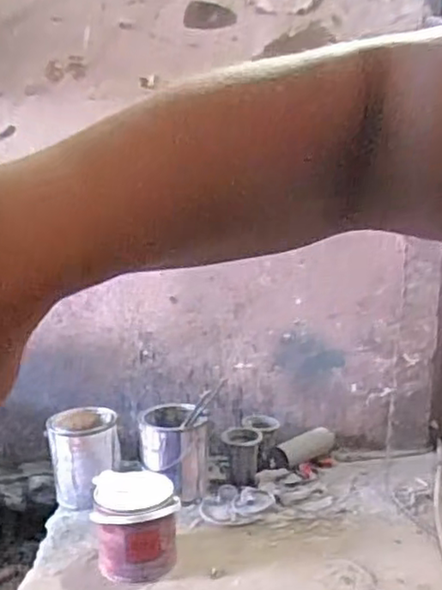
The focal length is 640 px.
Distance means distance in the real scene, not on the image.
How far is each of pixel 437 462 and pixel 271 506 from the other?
20.78 inches

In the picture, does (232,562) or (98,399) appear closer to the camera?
(232,562)

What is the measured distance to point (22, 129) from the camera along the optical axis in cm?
158.9

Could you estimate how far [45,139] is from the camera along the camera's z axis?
5.420ft

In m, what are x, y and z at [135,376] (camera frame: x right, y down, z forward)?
(-0.224, 0.215, 1.661)

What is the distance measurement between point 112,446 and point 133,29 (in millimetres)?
926

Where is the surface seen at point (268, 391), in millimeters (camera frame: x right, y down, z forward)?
(125, 257, 1687)

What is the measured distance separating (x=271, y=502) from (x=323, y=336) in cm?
45.5

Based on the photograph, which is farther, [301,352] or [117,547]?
[301,352]

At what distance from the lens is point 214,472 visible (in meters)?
1.687

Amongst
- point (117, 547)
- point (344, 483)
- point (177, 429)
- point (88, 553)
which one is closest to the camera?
point (117, 547)

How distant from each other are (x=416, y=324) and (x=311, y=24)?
2.439ft

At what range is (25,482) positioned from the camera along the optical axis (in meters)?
1.621

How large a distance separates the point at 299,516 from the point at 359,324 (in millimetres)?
519

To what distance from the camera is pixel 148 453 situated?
4.727 ft

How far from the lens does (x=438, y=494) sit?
1514mm

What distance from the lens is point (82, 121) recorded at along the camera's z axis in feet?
5.193

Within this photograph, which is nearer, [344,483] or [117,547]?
[117,547]

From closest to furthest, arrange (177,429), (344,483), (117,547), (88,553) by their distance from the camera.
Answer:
(117,547), (88,553), (177,429), (344,483)

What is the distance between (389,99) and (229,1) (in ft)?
4.343

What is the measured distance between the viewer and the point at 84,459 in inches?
56.38

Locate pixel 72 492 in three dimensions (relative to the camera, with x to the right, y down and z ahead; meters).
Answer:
(-0.345, 0.459, 1.437)

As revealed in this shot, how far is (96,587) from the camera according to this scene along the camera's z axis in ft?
3.834
